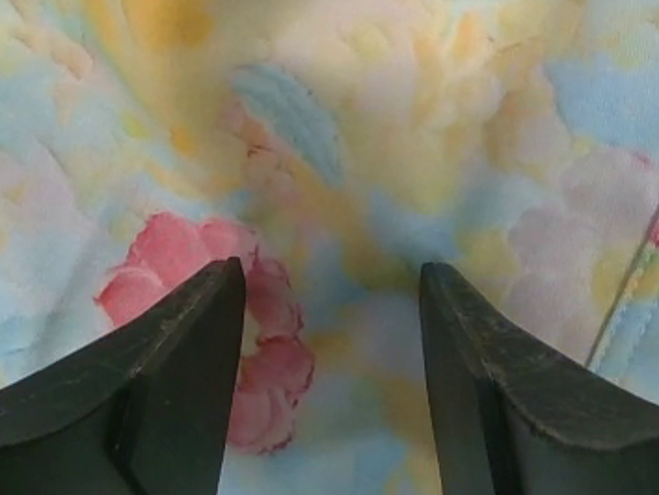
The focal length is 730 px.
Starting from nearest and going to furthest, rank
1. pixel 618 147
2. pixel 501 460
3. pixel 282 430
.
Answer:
pixel 501 460 → pixel 618 147 → pixel 282 430

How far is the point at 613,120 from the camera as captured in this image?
5.19 inches

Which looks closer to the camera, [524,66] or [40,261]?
[524,66]

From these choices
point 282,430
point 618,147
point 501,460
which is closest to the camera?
point 501,460

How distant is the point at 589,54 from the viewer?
0.428 feet

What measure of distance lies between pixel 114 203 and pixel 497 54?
8.7 centimetres

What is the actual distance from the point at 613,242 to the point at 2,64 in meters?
0.135

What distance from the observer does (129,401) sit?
85 mm

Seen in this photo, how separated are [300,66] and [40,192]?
6.8 centimetres

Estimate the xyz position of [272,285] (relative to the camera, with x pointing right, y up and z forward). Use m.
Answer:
(-0.012, -0.008, 0.155)

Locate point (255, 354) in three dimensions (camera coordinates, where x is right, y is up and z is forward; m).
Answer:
(-0.015, -0.023, 0.158)

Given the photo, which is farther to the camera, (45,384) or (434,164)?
(434,164)

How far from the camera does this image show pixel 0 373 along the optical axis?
7.03 inches

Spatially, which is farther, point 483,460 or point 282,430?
point 282,430

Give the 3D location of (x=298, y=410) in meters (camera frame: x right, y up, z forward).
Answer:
(-0.006, -0.034, 0.158)

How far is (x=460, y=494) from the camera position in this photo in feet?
0.342

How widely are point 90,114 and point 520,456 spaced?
124mm

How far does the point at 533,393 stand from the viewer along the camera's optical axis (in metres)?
0.081

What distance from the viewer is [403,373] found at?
15.3 centimetres

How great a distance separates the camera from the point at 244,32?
5.64 inches

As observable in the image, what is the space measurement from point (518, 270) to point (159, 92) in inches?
3.23

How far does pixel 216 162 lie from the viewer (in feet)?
0.499

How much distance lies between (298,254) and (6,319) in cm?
7.5
